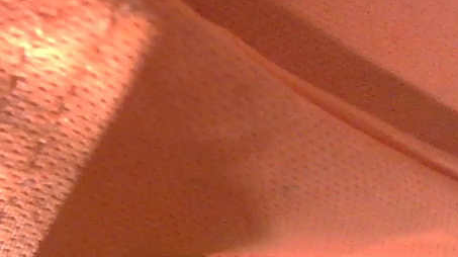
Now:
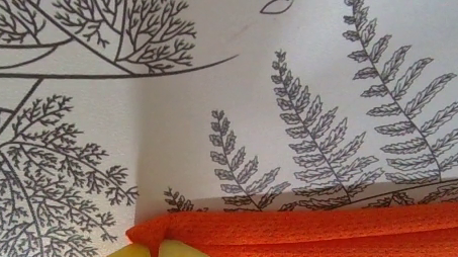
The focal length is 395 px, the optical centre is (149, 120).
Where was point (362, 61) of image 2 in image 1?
out of view
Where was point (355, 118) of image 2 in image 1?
out of view
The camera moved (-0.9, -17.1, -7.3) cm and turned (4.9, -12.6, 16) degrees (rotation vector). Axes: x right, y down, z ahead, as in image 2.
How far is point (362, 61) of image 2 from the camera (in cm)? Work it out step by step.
Match in image 1: out of view, so can't triangulate
Estimated depth: about 8.7 cm
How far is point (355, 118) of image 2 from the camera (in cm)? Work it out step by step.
Match in image 1: out of view, so can't triangulate
Estimated depth: about 9.1 cm
